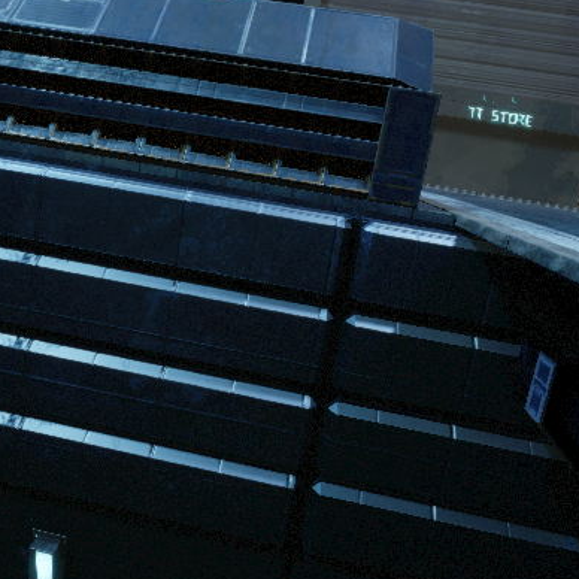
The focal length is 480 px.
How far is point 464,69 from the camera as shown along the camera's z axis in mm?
14270

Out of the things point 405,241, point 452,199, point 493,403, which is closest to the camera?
point 405,241

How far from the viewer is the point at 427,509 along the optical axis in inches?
216

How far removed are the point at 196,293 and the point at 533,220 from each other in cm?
450

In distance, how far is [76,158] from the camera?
4.88m

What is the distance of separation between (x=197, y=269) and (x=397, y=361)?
218 cm

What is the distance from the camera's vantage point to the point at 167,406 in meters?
5.19

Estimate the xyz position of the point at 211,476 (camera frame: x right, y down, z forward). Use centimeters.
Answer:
(-87, 195, 540)

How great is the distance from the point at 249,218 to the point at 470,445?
3142mm

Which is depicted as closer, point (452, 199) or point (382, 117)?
point (382, 117)

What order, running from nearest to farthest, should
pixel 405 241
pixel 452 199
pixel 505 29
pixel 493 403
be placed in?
pixel 405 241 → pixel 493 403 → pixel 452 199 → pixel 505 29

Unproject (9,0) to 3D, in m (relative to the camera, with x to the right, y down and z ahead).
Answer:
(-3.13, -3.22, 4.68)

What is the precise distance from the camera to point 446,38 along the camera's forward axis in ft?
46.0

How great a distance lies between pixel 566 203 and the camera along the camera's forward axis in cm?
1561

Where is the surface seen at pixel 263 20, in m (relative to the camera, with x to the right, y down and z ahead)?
(-0.29, -2.95, 4.85)

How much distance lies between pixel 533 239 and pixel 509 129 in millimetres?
13246

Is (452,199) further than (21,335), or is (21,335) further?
(452,199)

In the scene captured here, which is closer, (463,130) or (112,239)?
(112,239)

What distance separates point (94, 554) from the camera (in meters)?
5.99

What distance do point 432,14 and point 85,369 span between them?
561 inches

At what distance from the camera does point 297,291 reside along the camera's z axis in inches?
191

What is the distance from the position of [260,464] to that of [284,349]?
1.41 m

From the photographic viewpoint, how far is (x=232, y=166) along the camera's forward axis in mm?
4892
